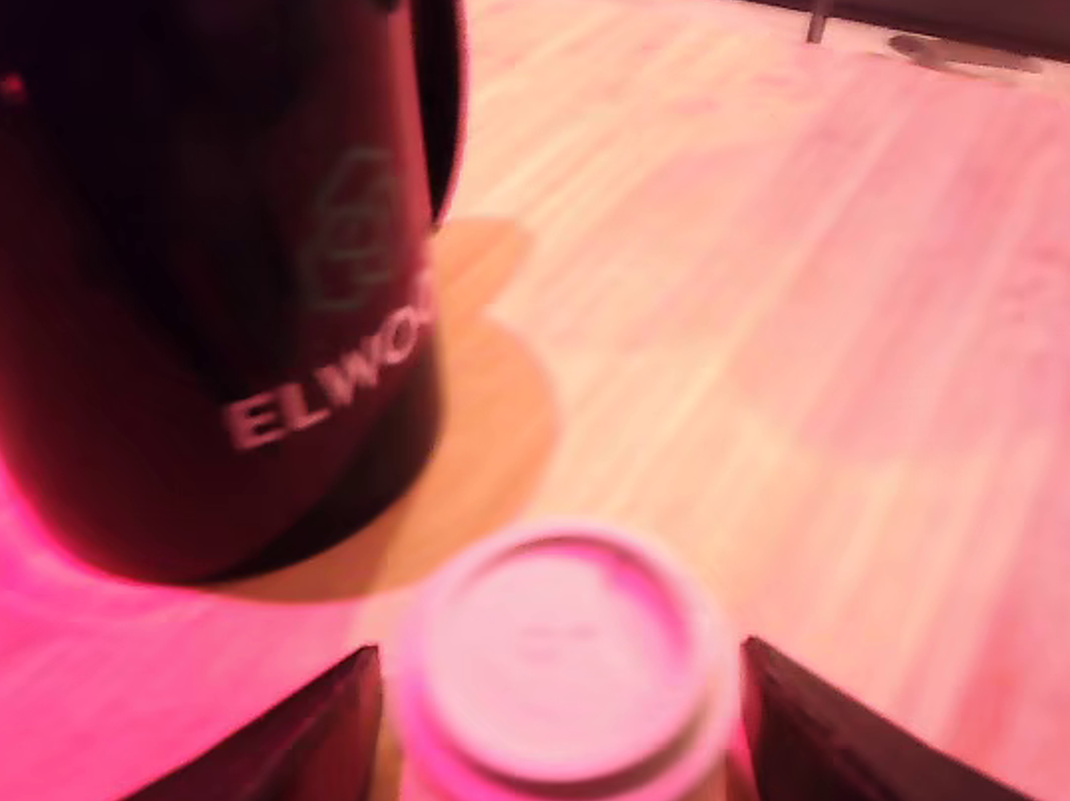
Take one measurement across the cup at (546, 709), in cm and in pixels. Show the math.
Real size ≈ 3.3 cm
Edges: (443, 796), (696, 585)
Size in pixels = √((696 − 443)² + (796 − 585)²) = 329 px
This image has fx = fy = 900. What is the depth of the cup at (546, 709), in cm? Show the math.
Distance = focal length × real size / size in pixels = 900 × 3.3 / 329 = 9.0 cm
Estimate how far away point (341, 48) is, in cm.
10.7
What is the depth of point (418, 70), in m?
0.183
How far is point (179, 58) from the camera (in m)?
0.093
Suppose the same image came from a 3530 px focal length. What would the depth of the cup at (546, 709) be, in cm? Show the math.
Distance = focal length × real size / size in pixels = 3530 × 3.3 / 329 = 35.4 cm
